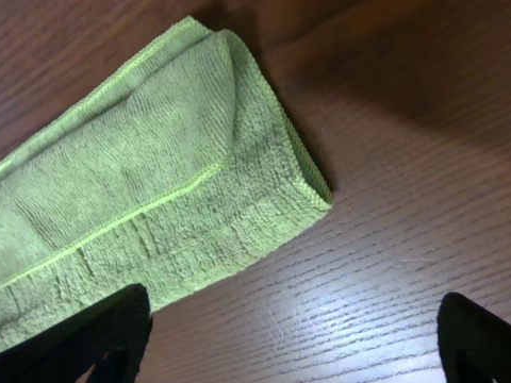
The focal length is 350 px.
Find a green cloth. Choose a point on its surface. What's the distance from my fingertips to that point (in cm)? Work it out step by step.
Where the fingertips would meet: at (292, 316), depth: about 9.5 cm
Green cloth: at (162, 186), depth: about 18.4 cm
Ahead = object depth - fingertip depth = 18.4 - 9.5 = 8.9 cm
Right of the fingertips: about -6.9 cm
Down from the fingertips: about -3.7 cm
Straight-line distance = sqrt(ahead^2 + right^2 + down^2) = sqrt(8.9^2 + (-6.9)^2 + (-3.7)^2) = 11.9 cm
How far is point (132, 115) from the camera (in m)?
0.177
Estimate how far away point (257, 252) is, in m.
0.178
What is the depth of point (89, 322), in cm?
7.1
